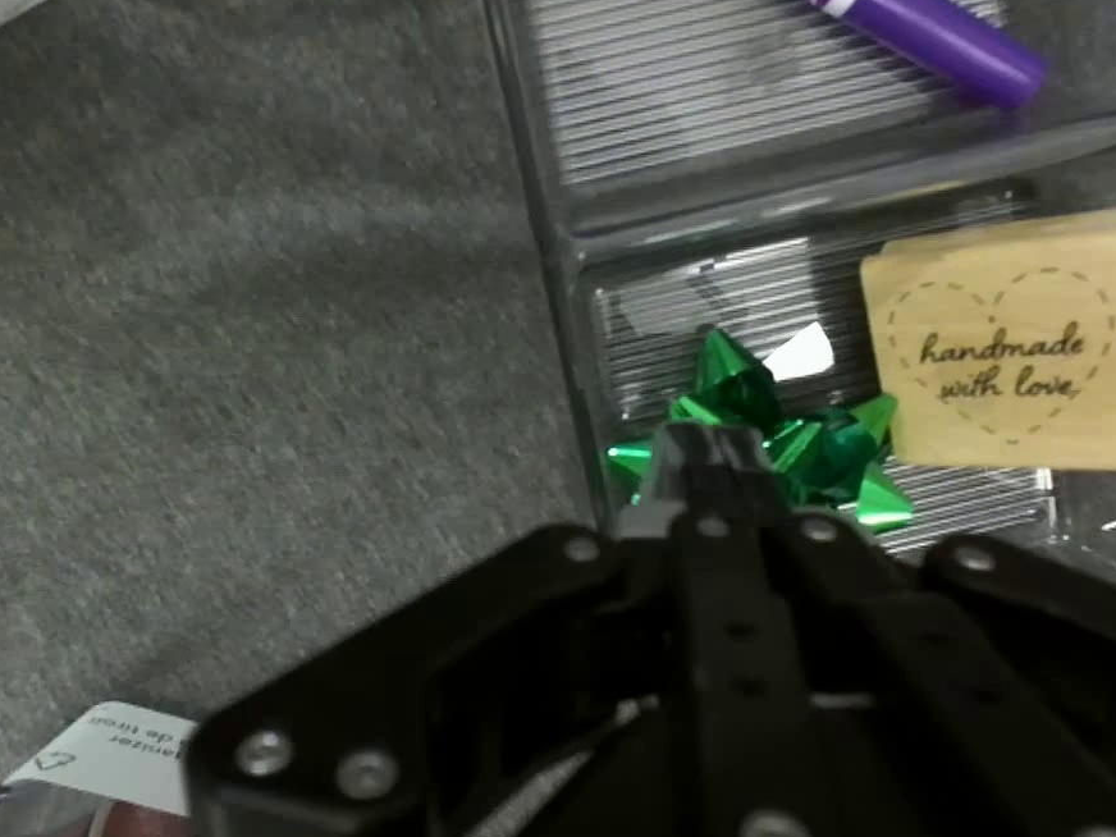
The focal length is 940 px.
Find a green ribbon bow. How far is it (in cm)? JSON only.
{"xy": [836, 454], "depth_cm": 20.8}
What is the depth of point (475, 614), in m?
0.106
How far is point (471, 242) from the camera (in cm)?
22.5
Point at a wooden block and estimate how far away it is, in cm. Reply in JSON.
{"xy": [1016, 353], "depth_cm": 19.6}
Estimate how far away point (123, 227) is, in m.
0.221
